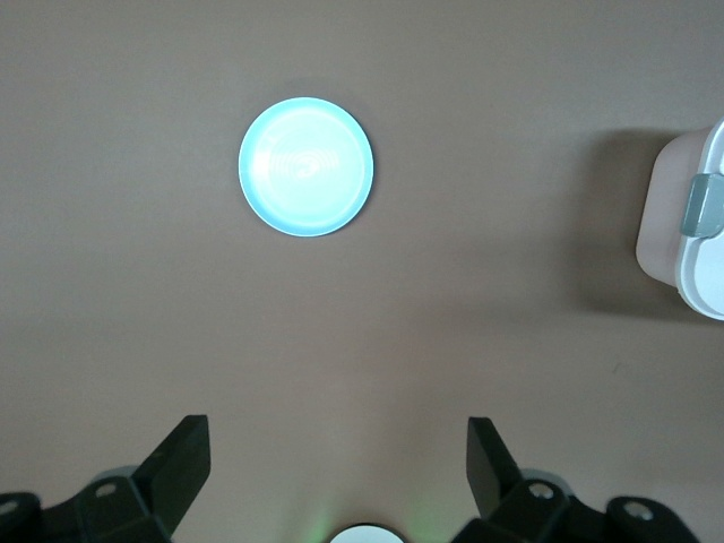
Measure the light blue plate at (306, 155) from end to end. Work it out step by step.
Real size ≈ 18.5 cm
Edges: (306, 97), (306, 235)
Apparent size = 235 - 97 = 138 px
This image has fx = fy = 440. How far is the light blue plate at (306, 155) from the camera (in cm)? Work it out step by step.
Depth = focal length * real size / apparent size = 440 * 18.5 / 138 = 59.0 cm
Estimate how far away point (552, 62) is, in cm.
57.5
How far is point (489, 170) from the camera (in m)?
0.60
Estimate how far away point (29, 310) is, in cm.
67.4
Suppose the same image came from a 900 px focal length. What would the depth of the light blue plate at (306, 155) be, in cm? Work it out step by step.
Depth = focal length * real size / apparent size = 900 * 18.5 / 138 = 120.7 cm
